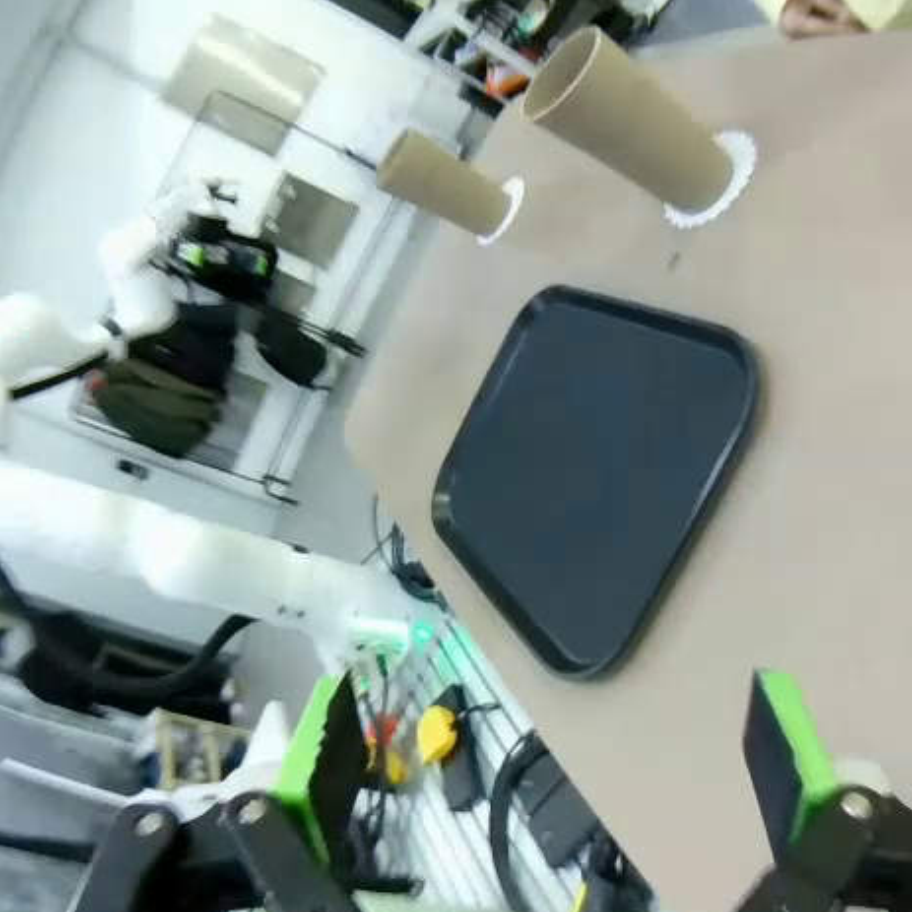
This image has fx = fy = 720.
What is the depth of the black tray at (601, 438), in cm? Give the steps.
Real size ≈ 26.1 cm
Edge pixels: (506, 617), (665, 314)
Size in pixels = √((665 − 506)² + (617 − 314)²) = 342 px
Distance from the camera = focal length × real size / size in pixels = 720 × 26.1 / 342 = 54.9 cm
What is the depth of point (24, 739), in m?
2.66
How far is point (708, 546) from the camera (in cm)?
42.8
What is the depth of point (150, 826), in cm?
7.9
